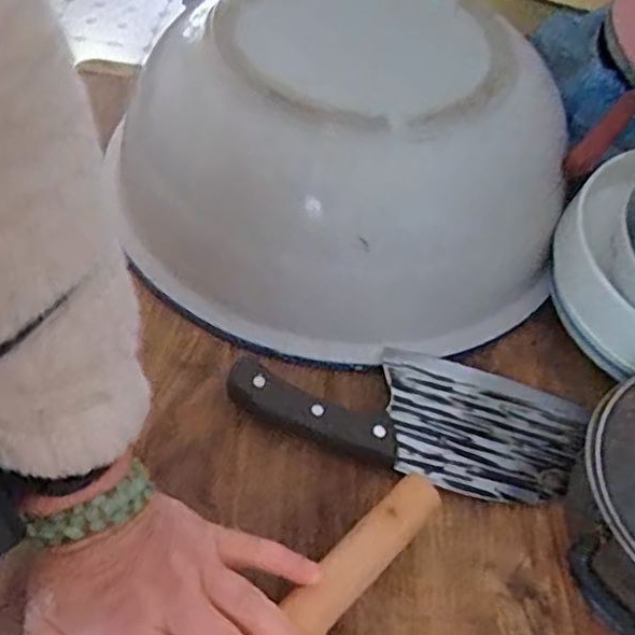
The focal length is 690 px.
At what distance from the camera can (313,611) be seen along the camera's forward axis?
0.341 m

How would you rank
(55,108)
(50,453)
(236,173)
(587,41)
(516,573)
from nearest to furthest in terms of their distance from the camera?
(55,108) → (50,453) → (516,573) → (236,173) → (587,41)

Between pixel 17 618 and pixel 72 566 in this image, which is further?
pixel 17 618

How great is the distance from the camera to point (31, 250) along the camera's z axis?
0.277 m

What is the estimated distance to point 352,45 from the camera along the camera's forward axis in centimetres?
50.6

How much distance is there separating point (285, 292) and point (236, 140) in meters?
0.105

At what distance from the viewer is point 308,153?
43.3 cm

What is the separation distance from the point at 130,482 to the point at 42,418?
0.255 ft

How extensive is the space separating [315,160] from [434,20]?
0.505 feet

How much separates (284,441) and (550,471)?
0.551ft

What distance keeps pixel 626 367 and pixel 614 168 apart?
0.162m

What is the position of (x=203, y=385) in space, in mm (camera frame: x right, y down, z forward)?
(-75, 45, 447)

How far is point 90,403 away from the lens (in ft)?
1.014

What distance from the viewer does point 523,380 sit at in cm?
48.2

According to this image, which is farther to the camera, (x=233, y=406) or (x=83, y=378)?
(x=233, y=406)

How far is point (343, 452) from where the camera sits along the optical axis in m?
0.420

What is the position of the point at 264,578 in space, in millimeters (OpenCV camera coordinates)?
(-27, 133, 347)

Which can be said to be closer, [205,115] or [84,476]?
[84,476]

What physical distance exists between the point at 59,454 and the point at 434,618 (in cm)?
22.1

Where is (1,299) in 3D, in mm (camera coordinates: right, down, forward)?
(-131, -7, 277)

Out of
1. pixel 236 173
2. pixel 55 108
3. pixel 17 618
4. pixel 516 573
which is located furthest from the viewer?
pixel 236 173

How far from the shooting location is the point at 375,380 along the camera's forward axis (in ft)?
1.517

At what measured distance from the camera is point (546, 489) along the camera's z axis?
43.2 centimetres
